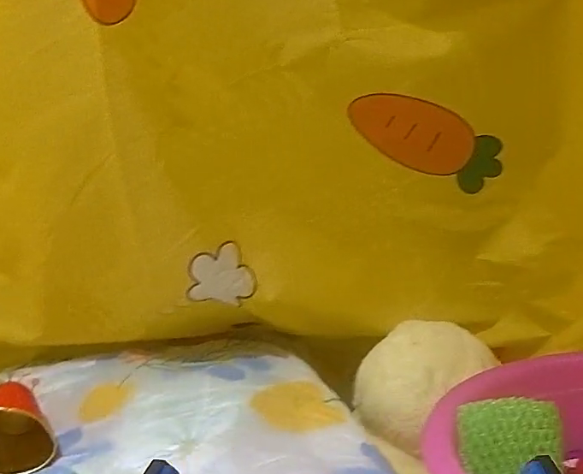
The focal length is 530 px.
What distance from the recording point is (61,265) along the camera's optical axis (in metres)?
0.468

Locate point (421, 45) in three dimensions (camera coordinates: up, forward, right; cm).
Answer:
(20.1, 51.1, 12.7)

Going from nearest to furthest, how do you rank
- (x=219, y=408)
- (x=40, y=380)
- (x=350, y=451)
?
(x=350, y=451), (x=219, y=408), (x=40, y=380)

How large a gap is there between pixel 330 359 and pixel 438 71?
1.061 feet

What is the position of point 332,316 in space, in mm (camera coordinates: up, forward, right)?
(-79, 524, 41)

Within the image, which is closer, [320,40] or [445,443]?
[445,443]

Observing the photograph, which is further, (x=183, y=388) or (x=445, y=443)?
(x=183, y=388)

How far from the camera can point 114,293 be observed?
1.568 ft

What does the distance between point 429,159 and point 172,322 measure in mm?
311

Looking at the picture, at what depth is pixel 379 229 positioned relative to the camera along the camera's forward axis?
55.7 cm

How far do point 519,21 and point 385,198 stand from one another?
24.6 cm

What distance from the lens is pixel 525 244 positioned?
553 mm

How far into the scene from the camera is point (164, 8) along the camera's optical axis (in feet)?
1.448

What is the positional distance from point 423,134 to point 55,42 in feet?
1.206

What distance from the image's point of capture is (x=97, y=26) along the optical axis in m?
0.386

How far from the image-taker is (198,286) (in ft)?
1.524

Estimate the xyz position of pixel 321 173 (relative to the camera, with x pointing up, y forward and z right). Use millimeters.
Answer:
(65, 538, 30)

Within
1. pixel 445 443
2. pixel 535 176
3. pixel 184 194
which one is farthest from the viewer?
pixel 535 176

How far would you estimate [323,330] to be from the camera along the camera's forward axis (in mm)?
529

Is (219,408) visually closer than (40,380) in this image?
Yes

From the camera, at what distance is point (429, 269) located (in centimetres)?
57.1

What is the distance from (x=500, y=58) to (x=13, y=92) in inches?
18.68

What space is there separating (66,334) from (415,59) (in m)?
0.454
